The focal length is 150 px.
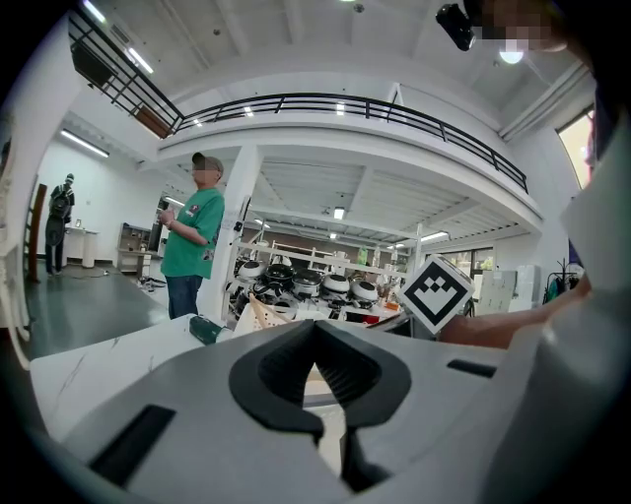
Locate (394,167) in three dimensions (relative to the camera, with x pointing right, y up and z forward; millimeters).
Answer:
(954, 996, 1526)

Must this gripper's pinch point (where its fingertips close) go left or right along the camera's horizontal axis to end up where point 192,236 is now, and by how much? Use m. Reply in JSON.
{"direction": "left", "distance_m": 0.788}

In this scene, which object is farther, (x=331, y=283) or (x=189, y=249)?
(x=331, y=283)

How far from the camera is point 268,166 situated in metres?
2.40

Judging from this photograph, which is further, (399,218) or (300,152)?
(399,218)

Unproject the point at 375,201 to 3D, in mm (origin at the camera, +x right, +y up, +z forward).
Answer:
(1280, 1058, 2971)

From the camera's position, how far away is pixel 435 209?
256.3 cm

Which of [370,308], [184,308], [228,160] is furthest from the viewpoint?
[228,160]

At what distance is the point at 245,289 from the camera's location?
1.41 metres

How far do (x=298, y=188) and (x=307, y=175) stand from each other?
62.1cm

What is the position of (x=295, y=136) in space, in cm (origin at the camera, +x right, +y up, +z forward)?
(-23.1, 133.0, 147.0)

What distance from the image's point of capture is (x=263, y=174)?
270.4 centimetres

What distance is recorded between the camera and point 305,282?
1.42 m

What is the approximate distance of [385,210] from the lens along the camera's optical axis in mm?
3273

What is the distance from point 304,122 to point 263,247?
59.10 inches

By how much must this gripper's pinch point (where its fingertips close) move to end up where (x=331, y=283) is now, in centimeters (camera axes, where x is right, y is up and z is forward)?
(15.9, -27.6, 136.7)

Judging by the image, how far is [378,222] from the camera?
4.26 m

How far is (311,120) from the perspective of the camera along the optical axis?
53.79 inches

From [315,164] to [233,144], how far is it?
1.24 m

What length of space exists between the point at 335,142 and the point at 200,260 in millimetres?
1724

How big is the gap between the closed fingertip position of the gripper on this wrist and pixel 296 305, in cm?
169.0

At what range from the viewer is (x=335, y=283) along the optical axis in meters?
1.47

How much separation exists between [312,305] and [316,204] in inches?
119.33

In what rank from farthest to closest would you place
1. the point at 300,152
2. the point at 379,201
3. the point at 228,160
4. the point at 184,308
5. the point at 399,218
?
1. the point at 399,218
2. the point at 379,201
3. the point at 228,160
4. the point at 300,152
5. the point at 184,308

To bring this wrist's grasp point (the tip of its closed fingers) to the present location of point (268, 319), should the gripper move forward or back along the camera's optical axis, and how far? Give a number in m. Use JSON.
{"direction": "forward", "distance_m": 0.342}

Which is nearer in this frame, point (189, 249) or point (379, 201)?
point (189, 249)

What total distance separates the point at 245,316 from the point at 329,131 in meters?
1.93
